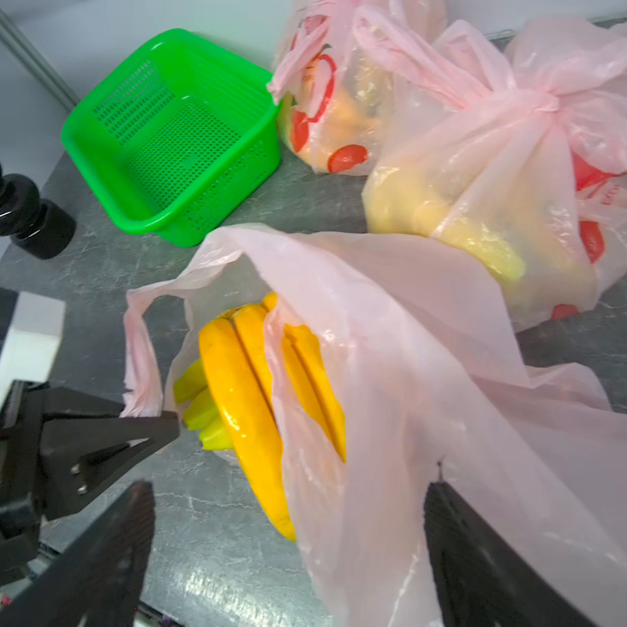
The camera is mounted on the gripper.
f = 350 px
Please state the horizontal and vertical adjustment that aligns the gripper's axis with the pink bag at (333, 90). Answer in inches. right by 1.9 in, up by 4.4 in
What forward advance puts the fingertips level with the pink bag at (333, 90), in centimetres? 37.8 cm
